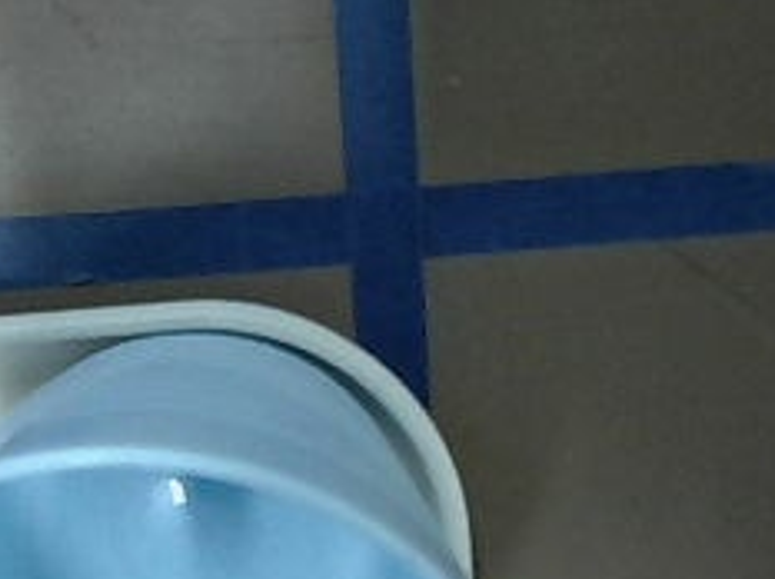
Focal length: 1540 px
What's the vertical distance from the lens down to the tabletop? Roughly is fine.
approx. 8 in
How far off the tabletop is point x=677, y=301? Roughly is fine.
approx. 0 in
